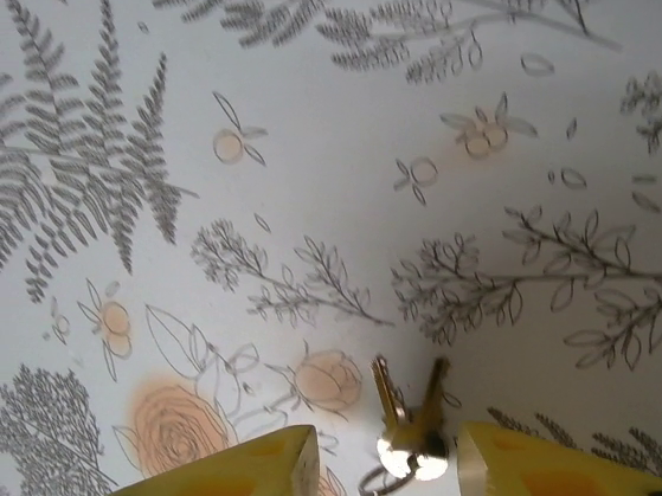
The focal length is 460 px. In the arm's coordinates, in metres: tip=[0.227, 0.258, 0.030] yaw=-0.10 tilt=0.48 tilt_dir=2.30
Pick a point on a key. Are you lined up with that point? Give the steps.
Key: pixel (409, 439)
Spot straight below the gripper: (415, 408)
Error right in the picture ≈ -0.001 m
Error up in the picture ≈ -0.008 m
Picture right, in the arm's axes = (cos(yaw), sin(yaw)) = (cos(-0.10), sin(-0.10)) = (0.995, -0.100)
Picture up, in the arm's axes = (-sin(yaw), cos(yaw)) = (0.100, 0.995)
Move = error right * picture right + error up * picture up = -0.001 * (0.995, -0.100) + (-0.008) * (0.100, 0.995) = (-0.002, -0.008) m
Target = tip + move = (0.227, 0.258) + (-0.002, -0.008) = (0.225, 0.250) m
Length of the move = sqrt((-0.002)^2 + (-0.008)^2) = 0.008 m
Lined up (within 0.02 m)? 0.008 < 0.02, so yes
